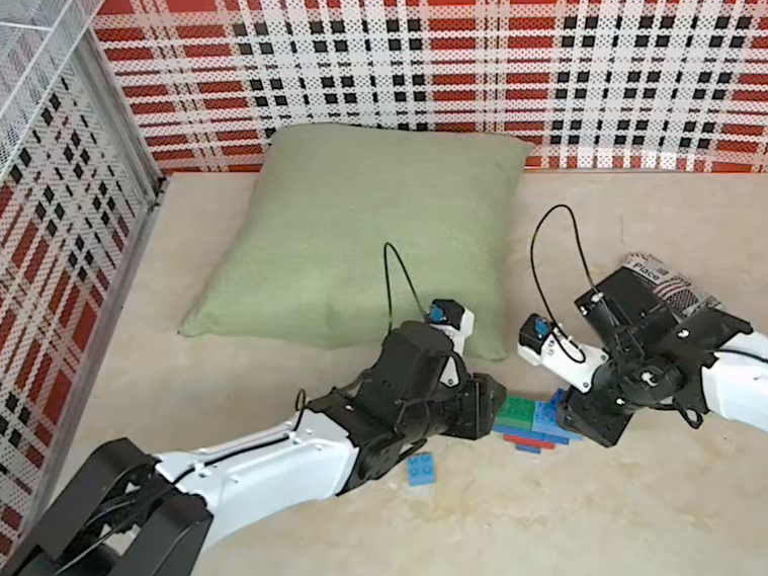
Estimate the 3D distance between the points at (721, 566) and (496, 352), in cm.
35.2
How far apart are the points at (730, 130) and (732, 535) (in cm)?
65.6
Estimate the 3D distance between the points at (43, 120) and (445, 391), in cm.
67.2
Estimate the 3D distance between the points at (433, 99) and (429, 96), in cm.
1.3
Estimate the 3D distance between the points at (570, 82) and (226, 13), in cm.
51.9
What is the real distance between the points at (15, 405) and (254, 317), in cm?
30.8
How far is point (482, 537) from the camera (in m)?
0.870
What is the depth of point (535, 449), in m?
0.928
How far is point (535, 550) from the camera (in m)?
0.858
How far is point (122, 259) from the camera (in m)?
1.195
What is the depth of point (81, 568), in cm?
45.8
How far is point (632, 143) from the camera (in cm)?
127.0
